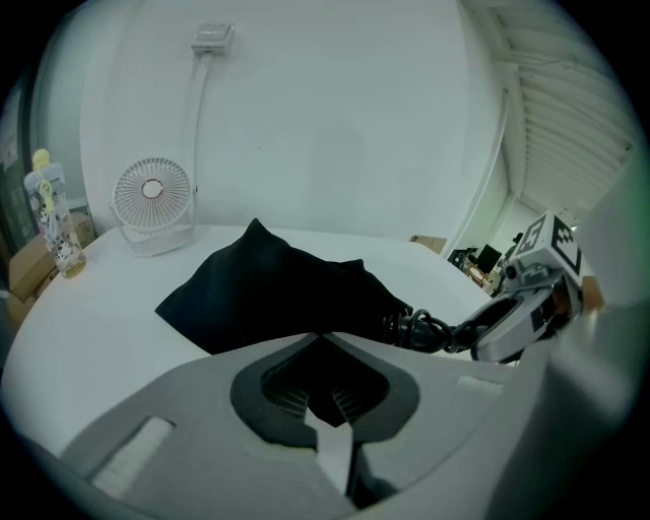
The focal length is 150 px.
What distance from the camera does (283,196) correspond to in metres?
0.448

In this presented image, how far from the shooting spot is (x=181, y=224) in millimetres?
324

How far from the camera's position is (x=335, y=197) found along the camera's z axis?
52.0cm

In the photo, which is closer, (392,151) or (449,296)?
(449,296)

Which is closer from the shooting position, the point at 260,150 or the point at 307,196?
the point at 260,150

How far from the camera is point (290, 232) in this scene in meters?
0.425

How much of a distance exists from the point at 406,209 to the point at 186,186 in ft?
2.793

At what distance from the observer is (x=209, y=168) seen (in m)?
0.317

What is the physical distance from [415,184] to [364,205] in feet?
1.074

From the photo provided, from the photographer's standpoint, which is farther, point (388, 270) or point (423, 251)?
point (423, 251)

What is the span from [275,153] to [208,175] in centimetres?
19.2

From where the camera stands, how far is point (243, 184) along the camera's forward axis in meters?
0.380

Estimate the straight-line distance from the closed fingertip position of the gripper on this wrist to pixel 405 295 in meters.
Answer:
0.252

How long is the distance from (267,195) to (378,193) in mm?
430

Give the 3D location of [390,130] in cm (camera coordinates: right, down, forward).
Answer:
(24.9, -46.8, 43.9)

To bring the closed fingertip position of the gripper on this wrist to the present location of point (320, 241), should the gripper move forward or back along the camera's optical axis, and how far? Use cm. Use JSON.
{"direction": "forward", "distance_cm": 30.5}

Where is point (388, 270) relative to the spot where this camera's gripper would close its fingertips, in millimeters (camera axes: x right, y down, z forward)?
(158, -21, 256)

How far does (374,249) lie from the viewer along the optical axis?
45.4cm

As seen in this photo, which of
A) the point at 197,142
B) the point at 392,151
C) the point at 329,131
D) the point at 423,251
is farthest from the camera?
the point at 423,251

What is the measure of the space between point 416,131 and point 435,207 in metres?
0.507

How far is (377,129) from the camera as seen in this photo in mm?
423

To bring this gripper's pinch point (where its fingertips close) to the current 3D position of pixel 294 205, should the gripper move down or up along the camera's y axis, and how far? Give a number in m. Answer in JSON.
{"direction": "up", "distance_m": 0.223}

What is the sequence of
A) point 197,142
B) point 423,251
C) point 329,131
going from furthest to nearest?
1. point 423,251
2. point 329,131
3. point 197,142

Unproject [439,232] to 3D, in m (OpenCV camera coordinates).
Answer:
(0.892, -0.198, 0.999)

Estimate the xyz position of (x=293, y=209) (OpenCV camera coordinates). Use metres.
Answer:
(-0.096, -0.158, 0.484)

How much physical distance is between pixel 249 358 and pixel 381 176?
66.2 cm

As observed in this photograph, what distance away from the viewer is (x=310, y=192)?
1.554 ft
